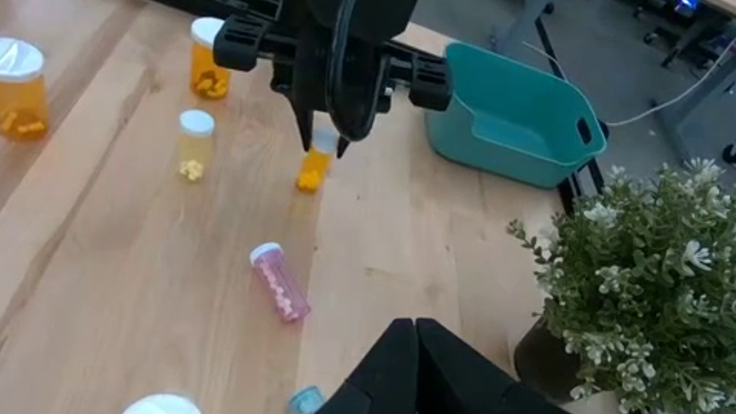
**Question:** Suppose the image were accidentally flipped horizontally. Would the pink bottle at (266, 257) then show up to the left or right of the plant? Return JSON.
**Answer:** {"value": "right"}

**Question:** If you're looking at the plant in the image and want to look at the white cap at (8, 59) next, which way do you shift your gaze, left or right? Return JSON.
**Answer:** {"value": "left"}

**Question:** In pixel coordinates, is x of the pink bottle at (266, 257) minus x of the white cap at (8, 59) positive or negative? Return JSON.
**Answer:** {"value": "positive"}

